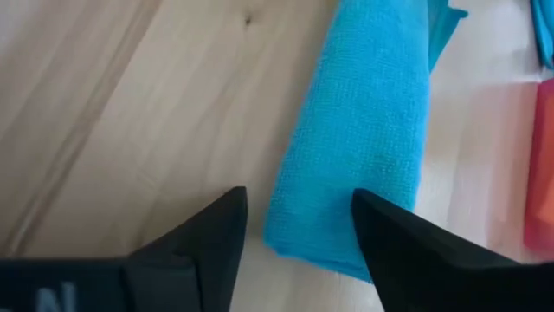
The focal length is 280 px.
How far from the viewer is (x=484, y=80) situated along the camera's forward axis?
9.95 inches

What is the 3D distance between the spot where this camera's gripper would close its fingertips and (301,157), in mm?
18

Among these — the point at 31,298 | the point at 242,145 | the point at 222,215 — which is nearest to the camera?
the point at 31,298

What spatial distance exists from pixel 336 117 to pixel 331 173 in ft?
0.08

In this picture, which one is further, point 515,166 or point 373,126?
point 515,166

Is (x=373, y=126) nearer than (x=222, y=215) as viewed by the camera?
No

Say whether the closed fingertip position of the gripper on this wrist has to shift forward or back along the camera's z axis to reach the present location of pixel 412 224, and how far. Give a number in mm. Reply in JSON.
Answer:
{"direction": "back", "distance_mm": 36}

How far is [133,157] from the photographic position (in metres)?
0.08

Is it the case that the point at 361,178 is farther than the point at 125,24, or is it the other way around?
the point at 361,178

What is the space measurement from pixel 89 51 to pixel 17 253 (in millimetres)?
55

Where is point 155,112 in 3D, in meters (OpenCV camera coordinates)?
(-0.038, -0.014, 0.086)

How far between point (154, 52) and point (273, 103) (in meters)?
0.05

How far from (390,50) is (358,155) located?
0.180ft

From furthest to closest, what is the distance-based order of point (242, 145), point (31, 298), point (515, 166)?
point (515, 166) → point (242, 145) → point (31, 298)

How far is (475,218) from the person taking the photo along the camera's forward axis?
23.7 centimetres

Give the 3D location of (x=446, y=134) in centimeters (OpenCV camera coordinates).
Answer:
(12.6, -1.6, 20.6)

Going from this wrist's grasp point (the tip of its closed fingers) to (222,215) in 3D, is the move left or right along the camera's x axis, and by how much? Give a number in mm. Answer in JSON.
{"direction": "left", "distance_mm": 26}

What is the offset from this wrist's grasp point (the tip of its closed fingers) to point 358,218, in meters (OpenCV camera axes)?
(0.018, 0.004, -0.011)

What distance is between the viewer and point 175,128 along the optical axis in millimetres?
89

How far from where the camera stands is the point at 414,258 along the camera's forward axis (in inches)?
2.62

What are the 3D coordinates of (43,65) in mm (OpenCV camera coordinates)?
(-60, -23, 70)

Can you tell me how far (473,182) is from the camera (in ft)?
0.77

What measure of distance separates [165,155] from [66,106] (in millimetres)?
29

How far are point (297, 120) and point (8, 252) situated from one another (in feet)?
0.33

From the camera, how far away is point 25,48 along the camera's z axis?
68 millimetres

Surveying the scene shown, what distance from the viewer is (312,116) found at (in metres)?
0.12

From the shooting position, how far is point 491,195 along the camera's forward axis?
0.26m
